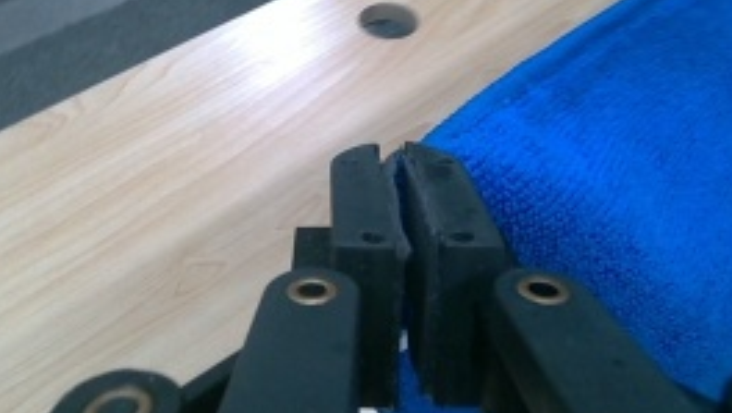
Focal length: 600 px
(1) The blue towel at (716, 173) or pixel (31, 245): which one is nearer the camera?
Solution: The blue towel at (716, 173)
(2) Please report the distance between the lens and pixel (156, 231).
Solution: 0.355 meters
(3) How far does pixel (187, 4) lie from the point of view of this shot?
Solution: 1.419 meters
